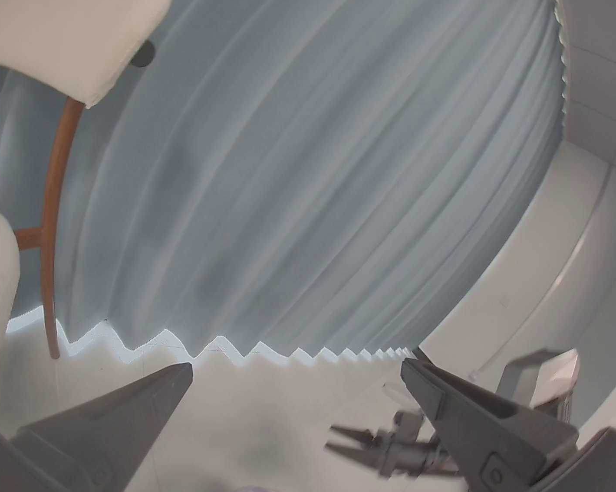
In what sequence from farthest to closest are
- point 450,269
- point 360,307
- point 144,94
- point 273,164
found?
point 450,269
point 360,307
point 273,164
point 144,94

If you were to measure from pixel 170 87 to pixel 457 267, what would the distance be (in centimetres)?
157.6

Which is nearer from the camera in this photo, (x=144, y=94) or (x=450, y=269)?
(x=144, y=94)

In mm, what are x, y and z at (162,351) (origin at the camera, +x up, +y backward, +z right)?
(-361, -628, -495)

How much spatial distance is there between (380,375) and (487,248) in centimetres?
118.6

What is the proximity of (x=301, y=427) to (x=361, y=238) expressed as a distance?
71.5 centimetres

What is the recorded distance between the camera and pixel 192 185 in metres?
0.388

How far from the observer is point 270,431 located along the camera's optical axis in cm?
60.0

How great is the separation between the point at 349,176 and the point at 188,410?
2.742 ft

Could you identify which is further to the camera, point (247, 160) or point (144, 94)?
point (247, 160)

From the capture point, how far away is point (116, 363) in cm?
48.4

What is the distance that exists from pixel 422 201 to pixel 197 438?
3.396 feet

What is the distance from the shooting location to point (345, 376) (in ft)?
3.565

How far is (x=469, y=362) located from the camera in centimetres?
164.8

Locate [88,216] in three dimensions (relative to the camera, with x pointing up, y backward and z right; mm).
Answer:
(60, -302, -402)

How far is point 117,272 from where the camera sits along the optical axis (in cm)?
43.3

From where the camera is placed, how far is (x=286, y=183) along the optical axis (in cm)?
50.8

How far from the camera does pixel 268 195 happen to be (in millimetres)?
518

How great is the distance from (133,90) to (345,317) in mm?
1016

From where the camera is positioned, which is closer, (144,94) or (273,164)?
(144,94)

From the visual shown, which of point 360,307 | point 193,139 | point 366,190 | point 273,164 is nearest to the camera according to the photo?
point 193,139

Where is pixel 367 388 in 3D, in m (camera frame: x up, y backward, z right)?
(-0.785, -1.094, 0.342)

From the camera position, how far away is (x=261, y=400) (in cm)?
69.9
